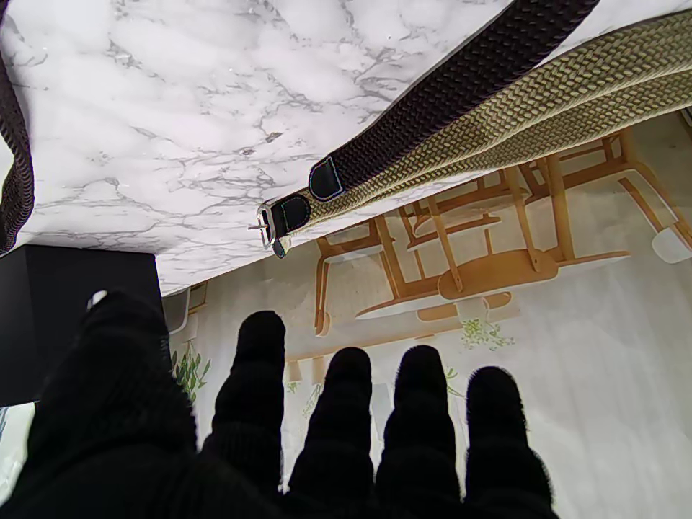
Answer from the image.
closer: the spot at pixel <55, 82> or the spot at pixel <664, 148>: The spot at pixel <55, 82>
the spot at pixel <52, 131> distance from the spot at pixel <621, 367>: 68.4 cm
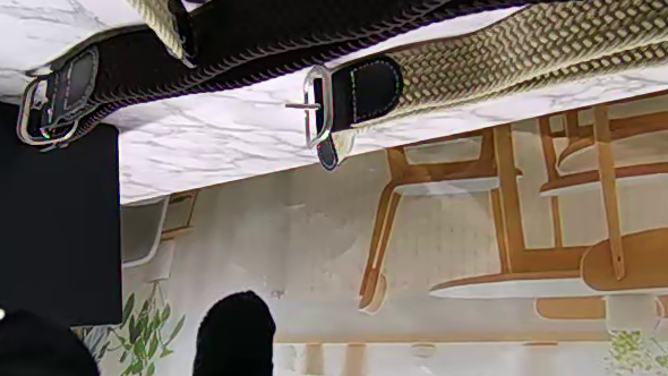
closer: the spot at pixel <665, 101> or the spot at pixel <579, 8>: The spot at pixel <579, 8>
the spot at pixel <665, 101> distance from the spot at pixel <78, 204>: 53.1 cm
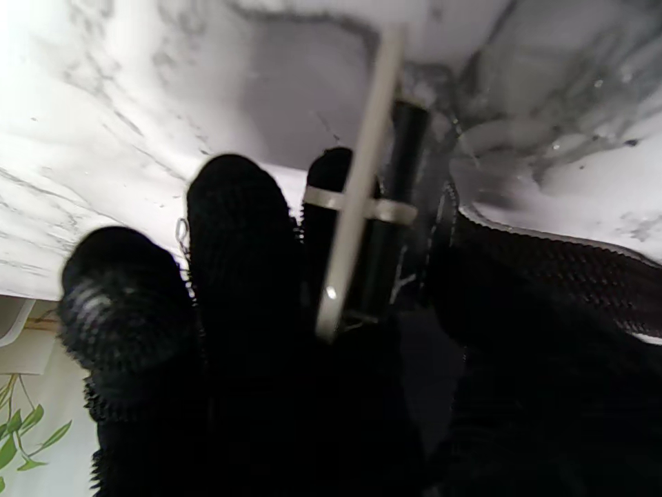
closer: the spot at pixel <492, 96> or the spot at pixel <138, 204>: The spot at pixel <492, 96>
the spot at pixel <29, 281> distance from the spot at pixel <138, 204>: 27.7 cm
